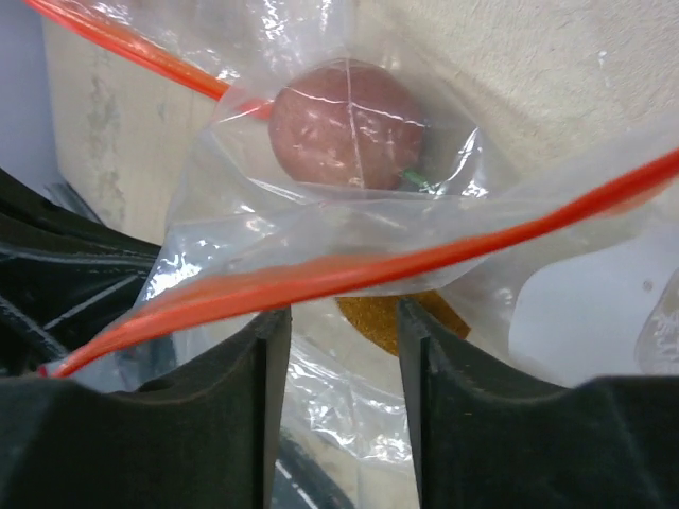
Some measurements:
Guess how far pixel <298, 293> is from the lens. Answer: about 12.6cm
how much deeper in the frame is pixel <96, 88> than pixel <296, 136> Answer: about 27.6cm
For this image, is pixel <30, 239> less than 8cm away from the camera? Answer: no
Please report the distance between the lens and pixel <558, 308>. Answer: about 15.8cm
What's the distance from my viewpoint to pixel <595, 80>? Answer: about 13.5cm
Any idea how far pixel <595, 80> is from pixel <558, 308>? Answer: about 8.1cm
